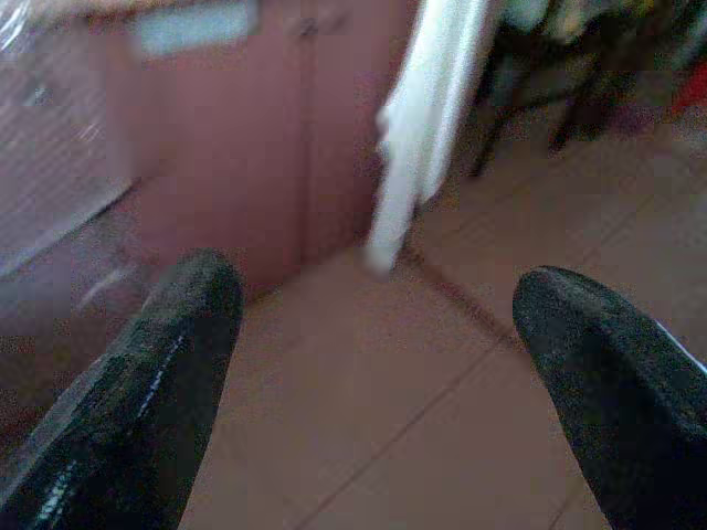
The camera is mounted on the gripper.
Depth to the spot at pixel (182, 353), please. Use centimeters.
6.8 cm
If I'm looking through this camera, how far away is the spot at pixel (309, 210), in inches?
34.8 in
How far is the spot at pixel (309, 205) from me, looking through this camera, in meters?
0.873 m
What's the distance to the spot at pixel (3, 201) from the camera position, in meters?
0.427 m
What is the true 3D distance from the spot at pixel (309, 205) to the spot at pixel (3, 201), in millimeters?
512 mm
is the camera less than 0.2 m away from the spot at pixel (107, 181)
no
